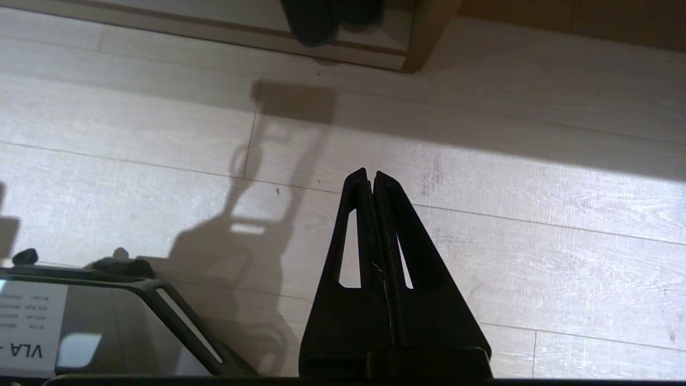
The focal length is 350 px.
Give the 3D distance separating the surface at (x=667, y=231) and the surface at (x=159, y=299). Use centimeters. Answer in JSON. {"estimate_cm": 88.8}
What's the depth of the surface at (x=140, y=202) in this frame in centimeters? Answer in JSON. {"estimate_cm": 61.9}
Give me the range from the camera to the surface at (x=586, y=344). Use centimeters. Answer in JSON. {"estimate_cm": 63.3}
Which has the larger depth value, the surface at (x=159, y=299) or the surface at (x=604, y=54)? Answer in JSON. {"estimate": "surface at (x=604, y=54)"}
